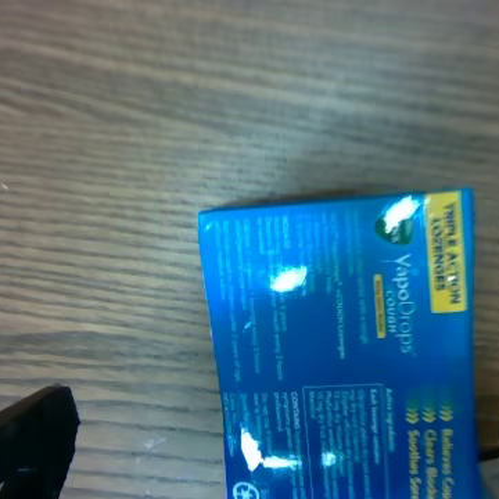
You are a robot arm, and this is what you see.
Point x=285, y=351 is 1.2 in above the table.
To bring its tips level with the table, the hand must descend 2.8 in.
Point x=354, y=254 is 1.2 in above the table.
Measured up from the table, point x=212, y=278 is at 1.1 in.
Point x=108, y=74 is 0.0 in above the table.
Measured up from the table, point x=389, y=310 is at 1.2 in.
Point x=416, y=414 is 1.2 in above the table.
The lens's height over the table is 6.3 in.
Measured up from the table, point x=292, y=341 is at 1.2 in.
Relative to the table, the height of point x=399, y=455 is 1.2 in.
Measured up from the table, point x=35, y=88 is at 0.0 in.
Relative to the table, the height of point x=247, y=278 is 1.1 in.
